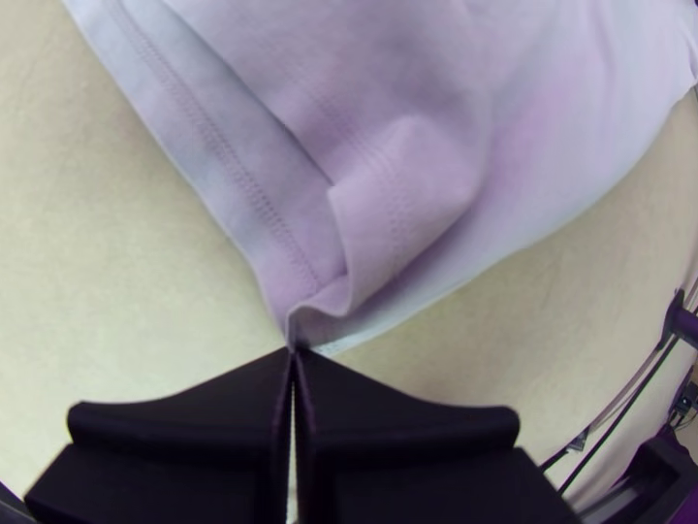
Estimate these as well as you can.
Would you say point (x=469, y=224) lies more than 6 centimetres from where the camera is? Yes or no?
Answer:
Yes.
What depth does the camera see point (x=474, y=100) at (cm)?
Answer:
10.8 centimetres.
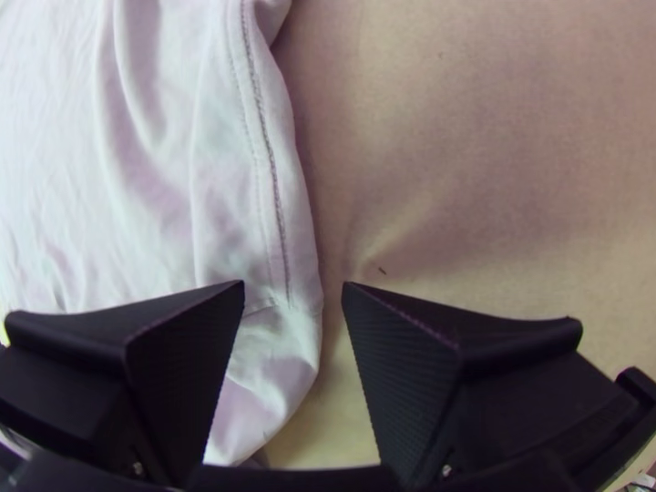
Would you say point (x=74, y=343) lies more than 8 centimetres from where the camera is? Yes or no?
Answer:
No.
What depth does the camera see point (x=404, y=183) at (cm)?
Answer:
10.7 centimetres.
